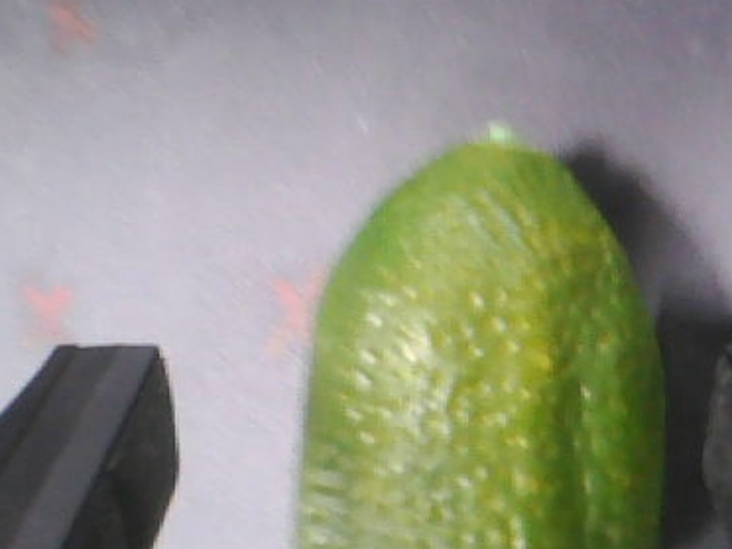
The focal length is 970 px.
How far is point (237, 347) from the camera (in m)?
0.175
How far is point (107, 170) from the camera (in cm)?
18.8
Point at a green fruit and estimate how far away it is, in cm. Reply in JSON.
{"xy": [483, 461], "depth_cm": 11.5}
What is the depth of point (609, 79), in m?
0.156
